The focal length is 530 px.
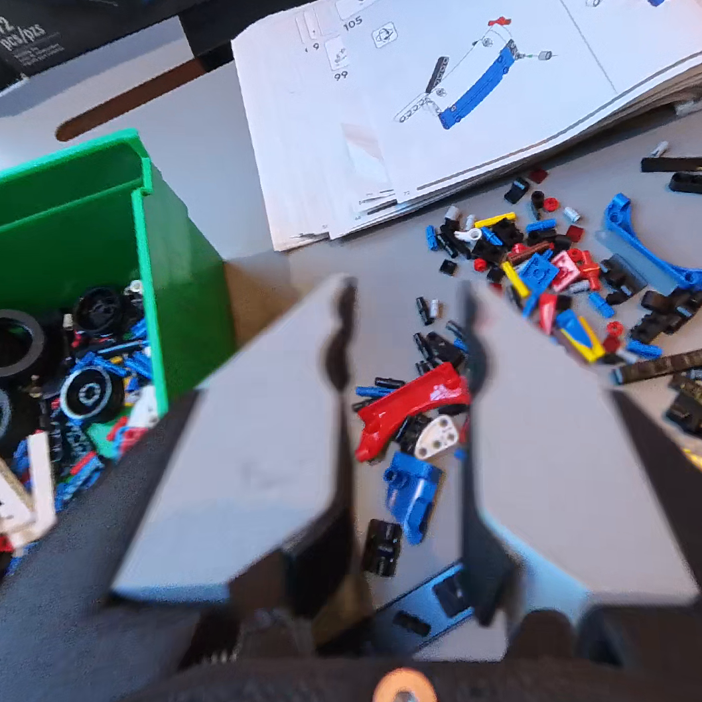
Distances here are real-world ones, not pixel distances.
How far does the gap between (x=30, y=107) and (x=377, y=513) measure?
1.342 feet

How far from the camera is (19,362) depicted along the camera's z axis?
0.326m

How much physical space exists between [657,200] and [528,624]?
11.40 inches

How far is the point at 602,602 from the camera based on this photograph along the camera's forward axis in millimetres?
60

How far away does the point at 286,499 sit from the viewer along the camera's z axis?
0.076m

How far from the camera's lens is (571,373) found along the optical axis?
0.094 metres

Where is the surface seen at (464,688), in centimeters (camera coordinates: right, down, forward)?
(1.1, 3.2, 5.1)

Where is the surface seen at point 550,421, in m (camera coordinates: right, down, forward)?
(0.033, 0.011, 0.085)

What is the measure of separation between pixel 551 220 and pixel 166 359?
0.685 ft

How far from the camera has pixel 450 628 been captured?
24.4cm

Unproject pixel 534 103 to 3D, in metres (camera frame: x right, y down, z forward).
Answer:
(0.106, -0.142, 0.290)

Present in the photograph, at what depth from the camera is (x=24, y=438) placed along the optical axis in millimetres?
327

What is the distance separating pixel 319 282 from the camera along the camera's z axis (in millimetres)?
322

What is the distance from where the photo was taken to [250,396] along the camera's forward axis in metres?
0.096

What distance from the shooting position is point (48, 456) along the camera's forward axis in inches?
12.47
